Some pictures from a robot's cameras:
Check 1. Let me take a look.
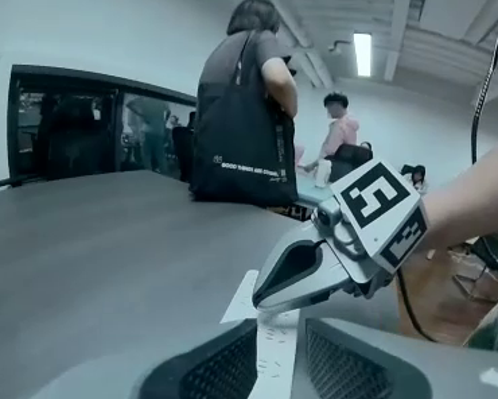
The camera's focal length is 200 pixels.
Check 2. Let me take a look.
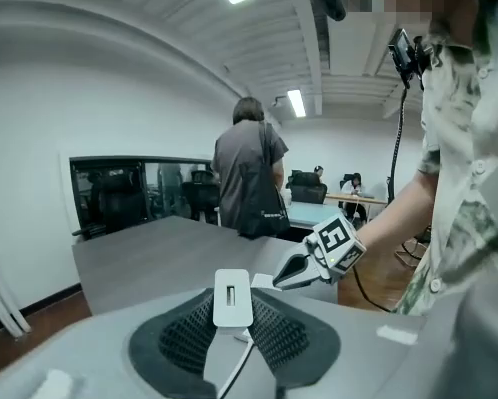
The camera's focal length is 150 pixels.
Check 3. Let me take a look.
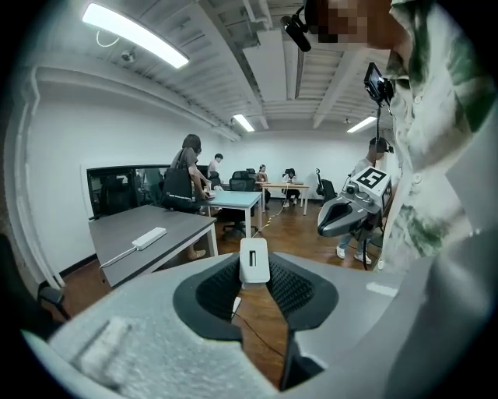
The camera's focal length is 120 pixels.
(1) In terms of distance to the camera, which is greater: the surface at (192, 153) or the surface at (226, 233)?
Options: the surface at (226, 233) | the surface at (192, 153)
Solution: the surface at (226, 233)
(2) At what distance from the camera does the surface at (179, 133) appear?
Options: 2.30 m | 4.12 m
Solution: 2.30 m
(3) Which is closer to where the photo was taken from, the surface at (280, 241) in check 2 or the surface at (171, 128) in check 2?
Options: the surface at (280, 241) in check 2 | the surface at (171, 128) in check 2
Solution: the surface at (280, 241) in check 2
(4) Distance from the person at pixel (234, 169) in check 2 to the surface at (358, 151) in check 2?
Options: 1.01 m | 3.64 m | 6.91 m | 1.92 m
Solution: 3.64 m
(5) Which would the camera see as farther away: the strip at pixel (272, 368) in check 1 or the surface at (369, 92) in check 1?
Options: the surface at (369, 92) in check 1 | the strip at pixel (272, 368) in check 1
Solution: the surface at (369, 92) in check 1
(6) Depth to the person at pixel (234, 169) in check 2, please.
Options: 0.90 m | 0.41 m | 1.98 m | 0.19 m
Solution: 0.90 m
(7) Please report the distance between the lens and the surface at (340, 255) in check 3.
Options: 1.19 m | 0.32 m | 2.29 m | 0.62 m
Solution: 1.19 m
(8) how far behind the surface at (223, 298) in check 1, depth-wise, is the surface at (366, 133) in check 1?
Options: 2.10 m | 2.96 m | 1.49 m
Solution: 2.96 m
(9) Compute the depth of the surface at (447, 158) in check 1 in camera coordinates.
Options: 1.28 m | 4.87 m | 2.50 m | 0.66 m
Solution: 2.50 m
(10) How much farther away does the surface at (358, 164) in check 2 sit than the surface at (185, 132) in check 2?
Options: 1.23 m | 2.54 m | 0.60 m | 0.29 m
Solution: 1.23 m
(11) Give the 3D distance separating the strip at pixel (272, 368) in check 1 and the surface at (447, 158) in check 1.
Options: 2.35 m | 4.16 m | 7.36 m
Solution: 4.16 m
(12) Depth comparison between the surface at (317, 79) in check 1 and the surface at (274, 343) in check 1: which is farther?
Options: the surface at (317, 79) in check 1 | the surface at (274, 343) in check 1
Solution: the surface at (317, 79) in check 1
